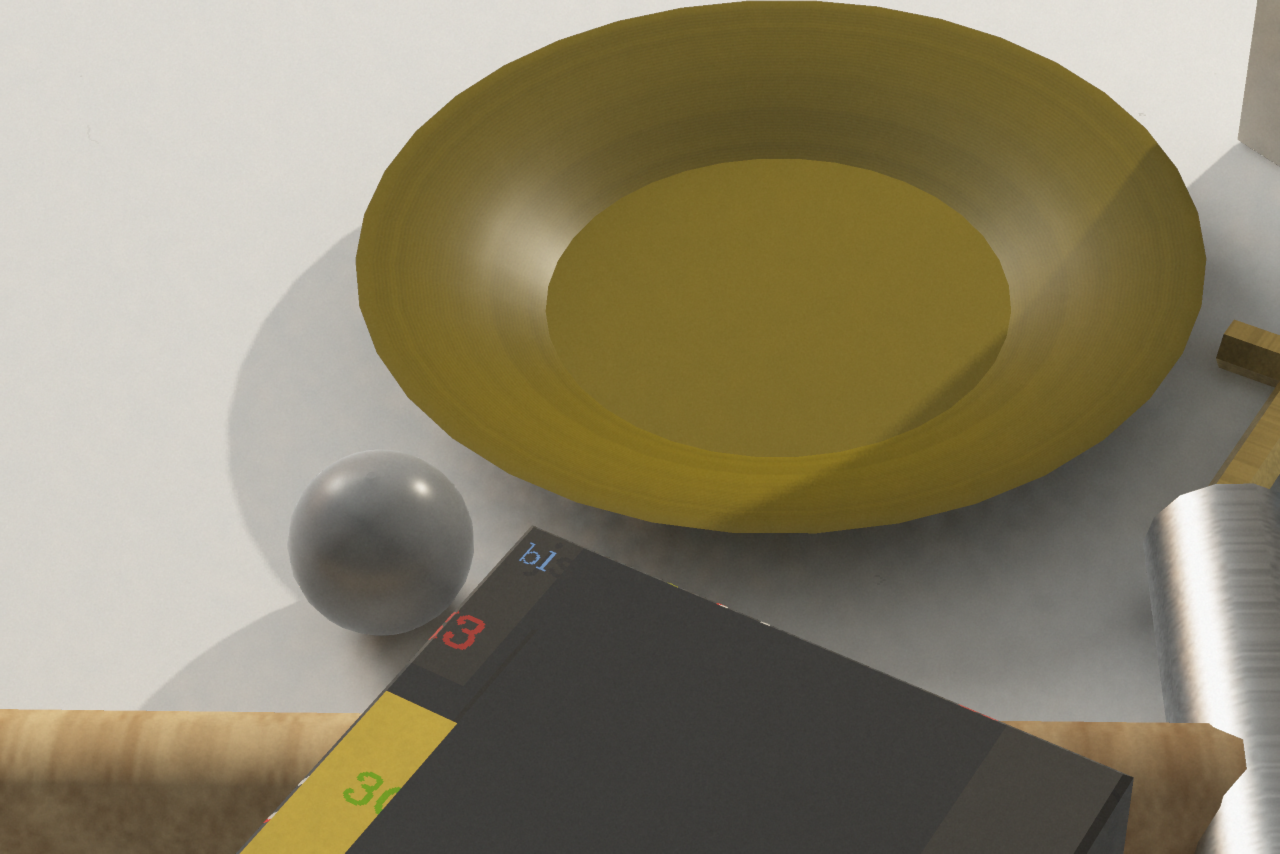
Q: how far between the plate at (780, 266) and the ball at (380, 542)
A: 116 millimetres
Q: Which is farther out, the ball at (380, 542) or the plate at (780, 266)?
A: the plate
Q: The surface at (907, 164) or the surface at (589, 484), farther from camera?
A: the surface at (907, 164)
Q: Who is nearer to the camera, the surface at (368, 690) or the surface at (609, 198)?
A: the surface at (368, 690)
